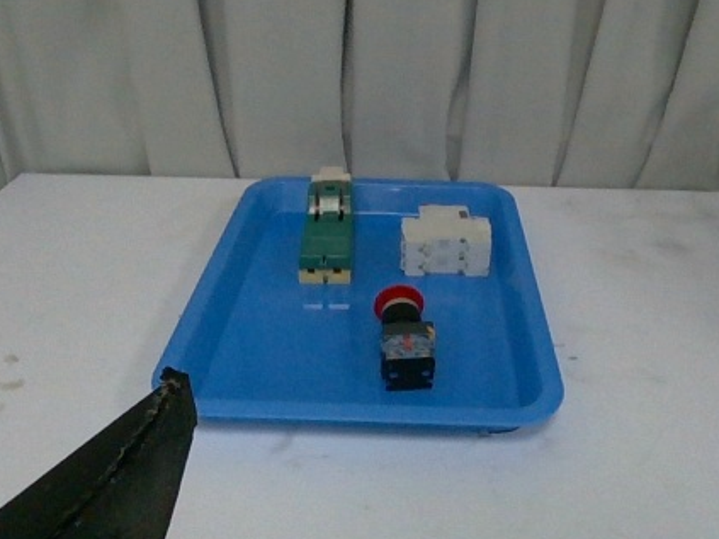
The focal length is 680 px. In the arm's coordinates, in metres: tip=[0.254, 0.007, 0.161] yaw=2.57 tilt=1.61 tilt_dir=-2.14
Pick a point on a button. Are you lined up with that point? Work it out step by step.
Button: at (405, 337)
Going straight down, the gripper lands: below the picture
Error right in the picture ≈ 0.004 m
Error up in the picture ≈ 0.305 m
Picture right, in the arm's axes = (cos(yaw), sin(yaw)) = (cos(2.57), sin(2.57)) = (-0.841, 0.541)
Picture up, in the arm's axes = (-sin(yaw), cos(yaw)) = (-0.541, -0.841)
Move = error right × picture right + error up × picture up = 0.004 × (-0.841, 0.541) + 0.305 × (-0.541, -0.841) = (-0.168, -0.254) m
Goal = tip + move = (0.254, 0.007) + (-0.168, -0.254) = (0.086, -0.247) m
Length of the move = √((-0.168)² + (-0.254)²) = 0.305 m
Lined up (within 0.02 m)? 0.305 ≥ 0.02, so no
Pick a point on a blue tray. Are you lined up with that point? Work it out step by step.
Blue tray: at (260, 371)
Going straight down, the gripper lands: below the picture
Error right in the picture ≈ -0.098 m
Error up in the picture ≈ 0.306 m
Picture right, in the arm's axes = (cos(yaw), sin(yaw)) = (cos(2.57), sin(2.57)) = (-0.841, 0.541)
Picture up, in the arm's axes = (-sin(yaw), cos(yaw)) = (-0.541, -0.841)
Move = error right × picture right + error up × picture up = -0.098 × (-0.841, 0.541) + 0.306 × (-0.541, -0.841) = (-0.083, -0.310) m
Goal = tip + move = (0.254, 0.007) + (-0.083, -0.310) = (0.171, -0.303) m
Length of the move = √((-0.083)² + (-0.310)²) = 0.321 m
Lined up (within 0.02 m)? 0.321 ≥ 0.02, so no
